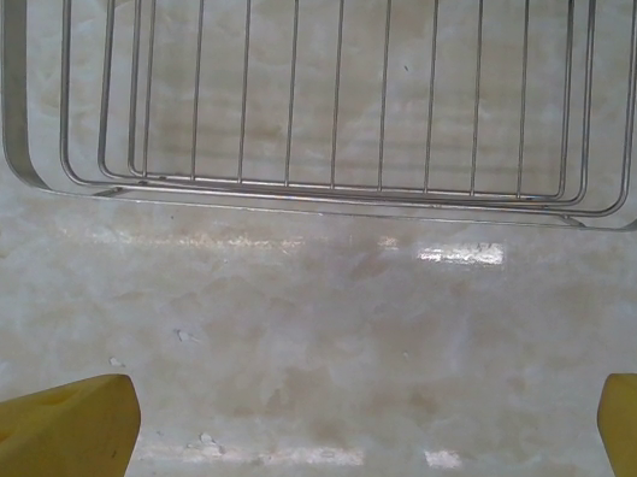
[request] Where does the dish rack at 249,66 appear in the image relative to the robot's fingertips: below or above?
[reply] The dish rack at 249,66 appears above the robot's fingertips in the image.
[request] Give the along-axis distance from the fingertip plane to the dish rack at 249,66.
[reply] Approximately 27.1 cm.
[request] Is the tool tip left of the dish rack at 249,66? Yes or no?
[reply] No.
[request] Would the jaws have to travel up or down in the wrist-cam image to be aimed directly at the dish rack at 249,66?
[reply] It's up.
